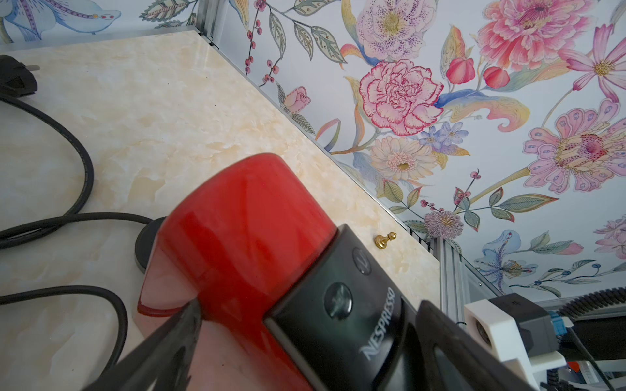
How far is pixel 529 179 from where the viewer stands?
418 millimetres

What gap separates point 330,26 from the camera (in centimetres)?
41.5

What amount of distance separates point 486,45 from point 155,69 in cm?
52.3

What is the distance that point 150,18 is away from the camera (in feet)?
1.312

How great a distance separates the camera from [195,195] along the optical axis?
9.0 cm

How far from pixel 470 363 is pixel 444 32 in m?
0.442

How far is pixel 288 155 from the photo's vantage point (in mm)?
412

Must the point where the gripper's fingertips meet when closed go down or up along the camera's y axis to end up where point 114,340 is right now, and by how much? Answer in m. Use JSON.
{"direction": "down", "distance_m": 0.070}

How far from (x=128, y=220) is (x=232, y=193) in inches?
8.47

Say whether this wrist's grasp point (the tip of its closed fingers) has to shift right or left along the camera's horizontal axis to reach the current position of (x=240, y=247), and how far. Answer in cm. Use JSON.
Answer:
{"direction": "left", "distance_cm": 2.8}

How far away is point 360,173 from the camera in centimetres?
56.0

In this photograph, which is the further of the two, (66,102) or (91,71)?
(91,71)

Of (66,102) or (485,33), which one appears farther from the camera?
(485,33)

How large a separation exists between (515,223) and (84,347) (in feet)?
2.278

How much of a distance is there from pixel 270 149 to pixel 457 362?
365 millimetres

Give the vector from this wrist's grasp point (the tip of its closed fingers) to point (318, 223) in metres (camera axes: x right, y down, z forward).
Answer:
(0.004, -0.036, 0.011)

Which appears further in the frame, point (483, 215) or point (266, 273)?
point (483, 215)

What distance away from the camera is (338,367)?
78 mm

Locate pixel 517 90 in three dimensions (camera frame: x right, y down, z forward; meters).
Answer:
(0.338, -0.153, 0.357)

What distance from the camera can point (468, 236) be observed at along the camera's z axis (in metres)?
0.536

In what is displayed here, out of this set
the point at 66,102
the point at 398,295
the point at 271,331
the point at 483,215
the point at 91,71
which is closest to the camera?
the point at 271,331

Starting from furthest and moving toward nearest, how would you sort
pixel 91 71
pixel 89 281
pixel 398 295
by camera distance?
1. pixel 91 71
2. pixel 89 281
3. pixel 398 295

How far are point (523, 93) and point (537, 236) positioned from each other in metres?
0.299

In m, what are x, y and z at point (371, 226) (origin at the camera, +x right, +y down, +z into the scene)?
(0.122, 0.068, 0.438)

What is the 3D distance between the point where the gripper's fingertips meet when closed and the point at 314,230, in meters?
0.034

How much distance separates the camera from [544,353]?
6.33 inches

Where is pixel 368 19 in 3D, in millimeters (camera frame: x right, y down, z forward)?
(103, -282, 386)
